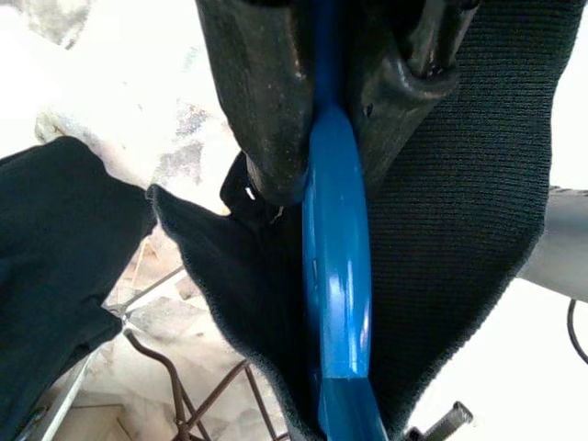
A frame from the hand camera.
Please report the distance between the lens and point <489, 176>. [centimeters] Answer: 10.0 centimetres.
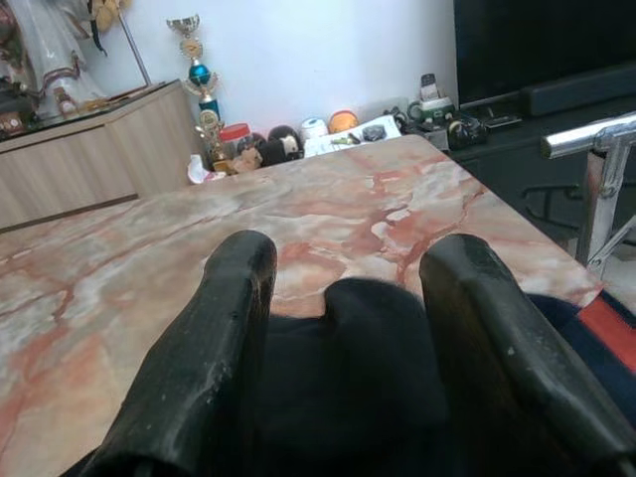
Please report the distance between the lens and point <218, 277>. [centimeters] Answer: 7.6 centimetres.
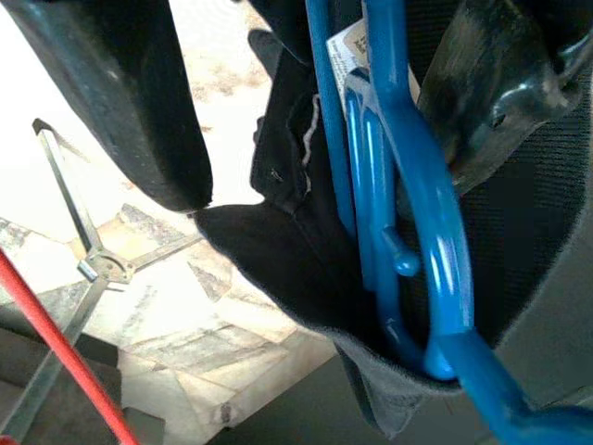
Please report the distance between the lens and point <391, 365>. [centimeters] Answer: 8.0 centimetres.
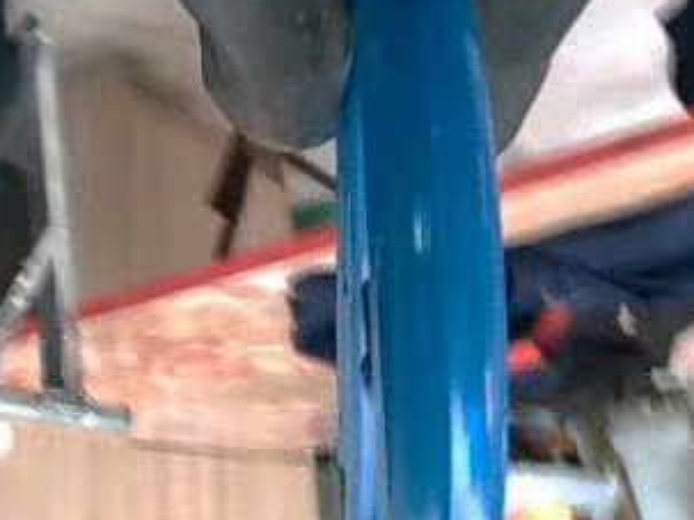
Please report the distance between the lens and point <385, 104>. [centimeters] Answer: 6.0 centimetres.
